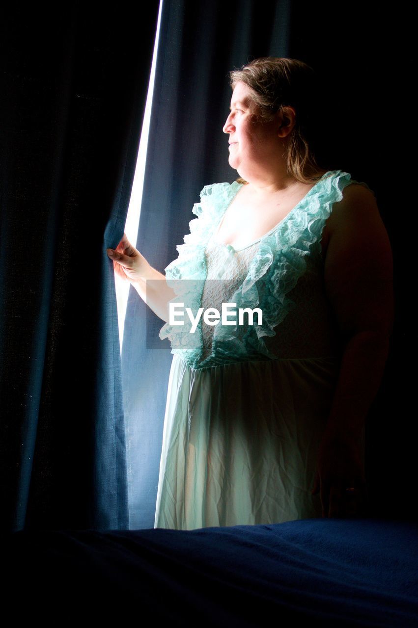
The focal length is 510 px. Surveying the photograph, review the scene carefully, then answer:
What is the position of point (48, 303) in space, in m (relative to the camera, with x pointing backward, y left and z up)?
(-0.96, 0.30, 0.02)

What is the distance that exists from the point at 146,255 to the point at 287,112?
0.44 meters

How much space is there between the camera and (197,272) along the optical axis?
1.02 m

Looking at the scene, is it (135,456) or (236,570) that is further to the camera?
(135,456)

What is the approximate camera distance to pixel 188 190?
127 centimetres

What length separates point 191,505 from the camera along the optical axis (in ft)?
3.12

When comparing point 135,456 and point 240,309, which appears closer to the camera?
point 240,309

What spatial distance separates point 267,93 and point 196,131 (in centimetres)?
30

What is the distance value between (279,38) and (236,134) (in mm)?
507

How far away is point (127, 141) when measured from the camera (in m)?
0.99

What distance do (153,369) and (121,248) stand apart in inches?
11.9

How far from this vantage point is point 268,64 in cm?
104

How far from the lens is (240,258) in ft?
3.15

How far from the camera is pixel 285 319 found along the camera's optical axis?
0.90 meters

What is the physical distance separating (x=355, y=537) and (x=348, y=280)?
0.40 m

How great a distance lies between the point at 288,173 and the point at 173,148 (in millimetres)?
344

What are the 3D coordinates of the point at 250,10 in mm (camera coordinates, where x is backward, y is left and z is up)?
(-1331, -110, 799)

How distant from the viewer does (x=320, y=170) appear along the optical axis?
1.04 m

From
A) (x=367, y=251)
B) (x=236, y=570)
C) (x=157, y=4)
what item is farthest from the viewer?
(x=157, y=4)

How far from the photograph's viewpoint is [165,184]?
4.05 ft

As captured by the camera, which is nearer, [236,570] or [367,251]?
[236,570]

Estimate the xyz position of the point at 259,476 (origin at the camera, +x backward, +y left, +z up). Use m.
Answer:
(-0.89, -0.09, -0.29)

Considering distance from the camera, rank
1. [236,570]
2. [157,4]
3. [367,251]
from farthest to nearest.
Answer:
[157,4], [367,251], [236,570]
